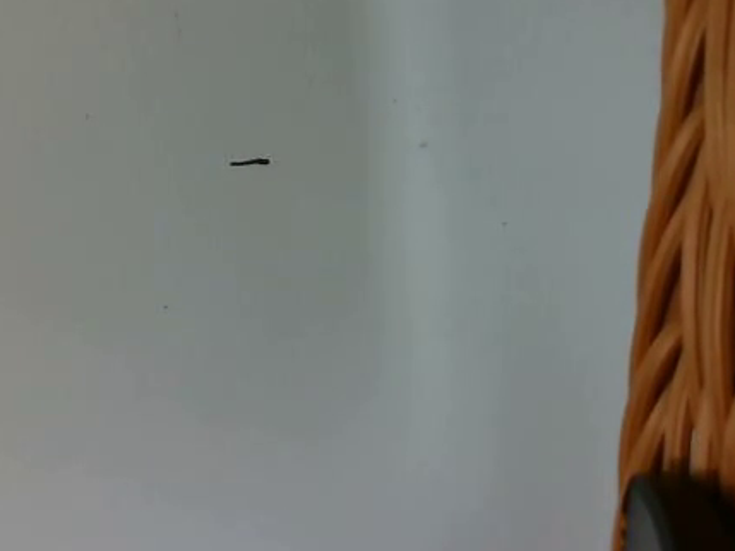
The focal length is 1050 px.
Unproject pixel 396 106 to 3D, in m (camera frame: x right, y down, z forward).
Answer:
(0.011, -0.062, 0.382)

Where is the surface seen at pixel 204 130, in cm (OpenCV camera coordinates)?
(-5.5, -4.9, 35.1)

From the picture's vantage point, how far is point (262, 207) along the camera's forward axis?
0.36 metres

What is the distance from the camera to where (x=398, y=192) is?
386 mm

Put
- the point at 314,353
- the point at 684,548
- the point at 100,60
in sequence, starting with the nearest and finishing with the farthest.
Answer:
the point at 684,548, the point at 100,60, the point at 314,353

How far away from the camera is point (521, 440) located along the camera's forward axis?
425 mm

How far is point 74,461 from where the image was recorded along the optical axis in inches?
13.61

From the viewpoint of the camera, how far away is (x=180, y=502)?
0.36 metres

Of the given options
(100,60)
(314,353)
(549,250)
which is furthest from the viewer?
(549,250)

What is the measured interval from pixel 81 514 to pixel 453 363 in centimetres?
14.7

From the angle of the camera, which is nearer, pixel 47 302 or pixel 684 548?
pixel 684 548

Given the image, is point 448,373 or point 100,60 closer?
point 100,60

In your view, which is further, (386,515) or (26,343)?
(386,515)

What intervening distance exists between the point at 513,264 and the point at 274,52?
126 millimetres

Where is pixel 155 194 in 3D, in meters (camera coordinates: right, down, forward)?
(-0.071, -0.027, 0.346)

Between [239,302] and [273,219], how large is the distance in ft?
0.10

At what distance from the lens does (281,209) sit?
1.204ft

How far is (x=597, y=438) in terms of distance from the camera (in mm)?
441

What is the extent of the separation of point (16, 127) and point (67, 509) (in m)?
0.13

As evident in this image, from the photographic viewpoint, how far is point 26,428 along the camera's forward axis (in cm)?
33.8

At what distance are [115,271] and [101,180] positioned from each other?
0.099 feet

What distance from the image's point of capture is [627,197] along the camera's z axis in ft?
1.42
